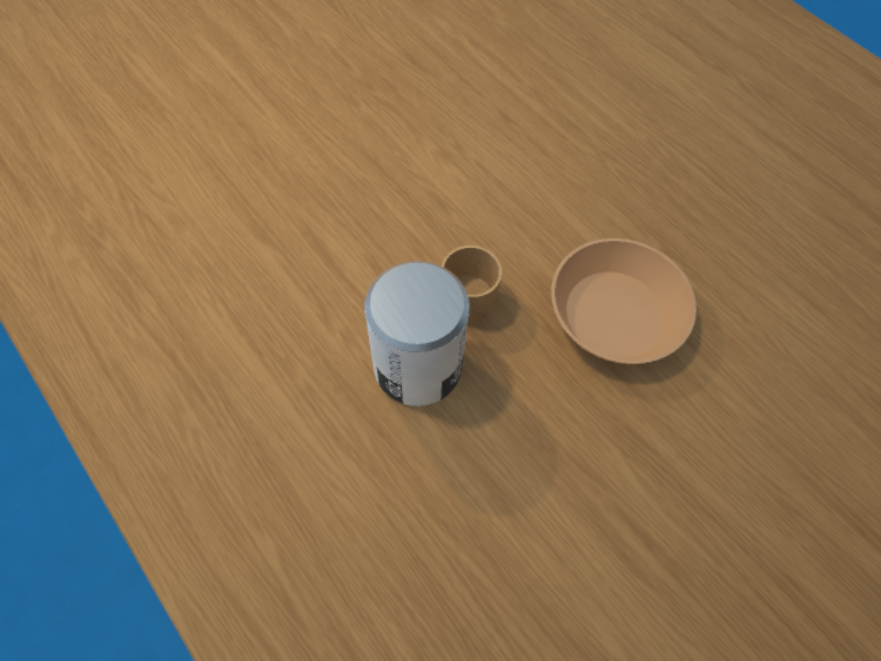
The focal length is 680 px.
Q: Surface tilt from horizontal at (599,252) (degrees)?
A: 63
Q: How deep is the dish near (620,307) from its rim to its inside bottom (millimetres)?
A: 27
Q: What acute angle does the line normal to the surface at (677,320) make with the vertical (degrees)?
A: 60
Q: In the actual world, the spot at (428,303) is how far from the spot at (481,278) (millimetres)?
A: 139
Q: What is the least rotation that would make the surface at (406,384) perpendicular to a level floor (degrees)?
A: 0
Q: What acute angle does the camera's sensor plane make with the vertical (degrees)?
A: 62
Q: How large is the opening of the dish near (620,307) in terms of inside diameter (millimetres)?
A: 116
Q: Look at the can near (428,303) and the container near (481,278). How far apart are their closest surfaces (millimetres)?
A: 16
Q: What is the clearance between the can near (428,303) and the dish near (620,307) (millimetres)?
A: 82
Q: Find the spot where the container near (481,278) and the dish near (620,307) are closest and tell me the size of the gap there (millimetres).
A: 44
